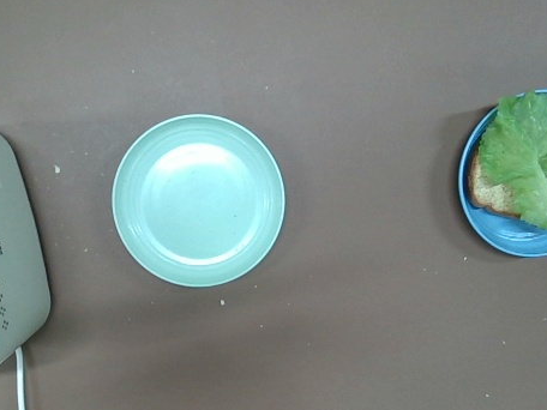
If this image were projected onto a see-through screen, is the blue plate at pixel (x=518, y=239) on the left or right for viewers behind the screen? left
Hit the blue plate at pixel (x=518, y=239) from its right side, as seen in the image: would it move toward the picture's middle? yes
